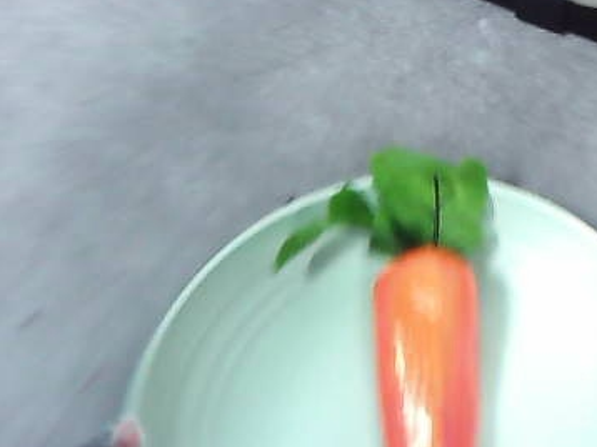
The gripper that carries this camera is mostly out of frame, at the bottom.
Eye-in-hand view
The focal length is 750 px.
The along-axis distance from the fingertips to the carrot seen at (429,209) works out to 138 millimetres.
